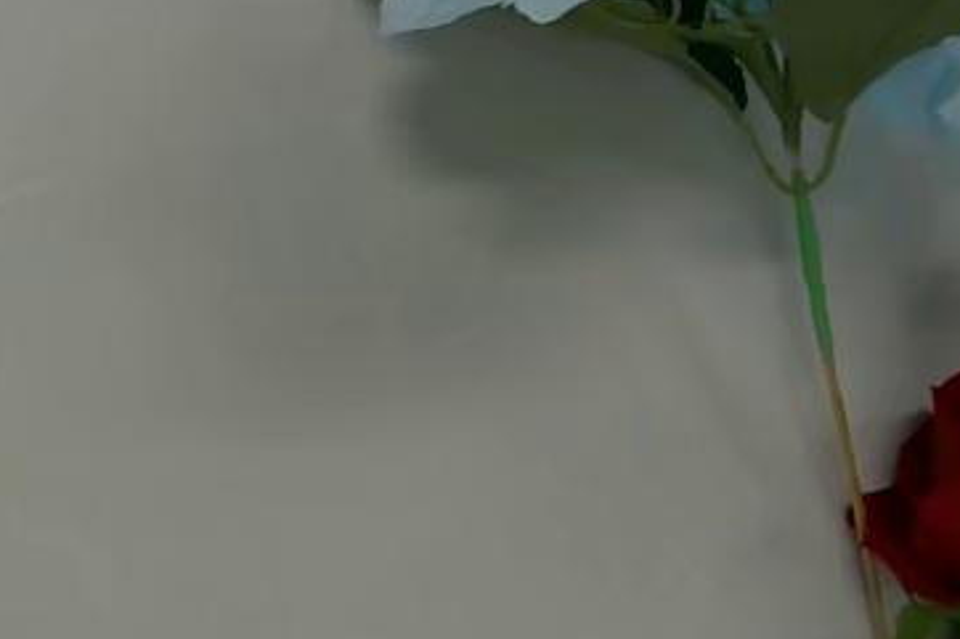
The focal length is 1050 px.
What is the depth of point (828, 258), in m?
0.29
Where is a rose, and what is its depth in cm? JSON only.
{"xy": [942, 515], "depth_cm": 25.7}
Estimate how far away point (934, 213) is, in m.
0.30
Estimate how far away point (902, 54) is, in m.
0.23
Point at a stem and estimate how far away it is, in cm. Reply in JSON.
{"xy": [810, 245], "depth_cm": 29.2}
